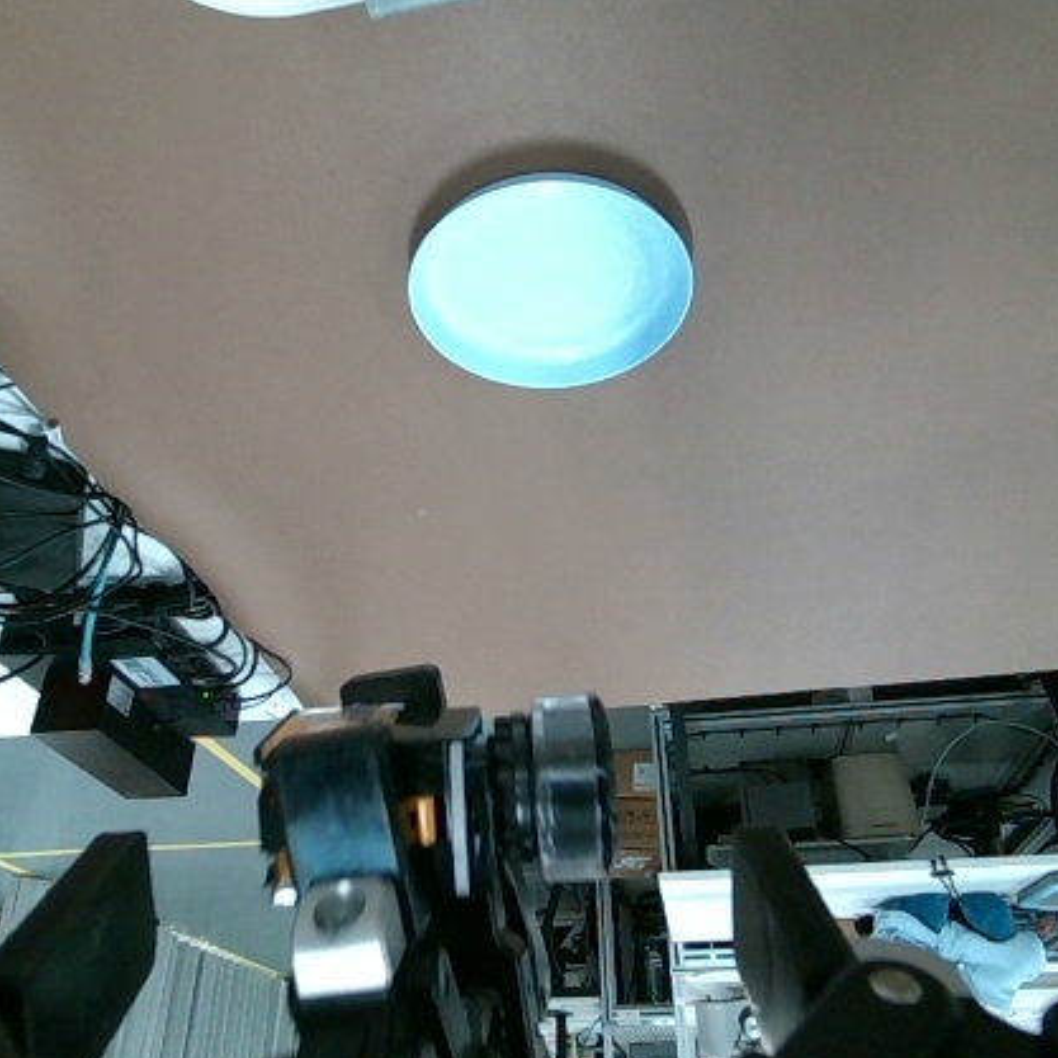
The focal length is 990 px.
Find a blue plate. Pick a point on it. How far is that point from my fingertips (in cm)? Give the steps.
Where the fingertips would meet: pixel (442, 846), depth ~ 16.4 cm
Blue plate: pixel (549, 282), depth ~ 66.4 cm
Ahead = object depth - fingertip depth = 66.4 - 16.4 = 50.0 cm
Right of the fingertips ~ 3.9 cm
Down from the fingertips ~ -19.9 cm
Total distance = sqrt(ahead**2 + right**2 + down**2) = sqrt(50.0**2 + 3.9**2 + (-19.9)**2) = 54.0 cm
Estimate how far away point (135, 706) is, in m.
1.133
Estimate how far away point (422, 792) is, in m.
0.254
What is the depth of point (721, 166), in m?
0.590
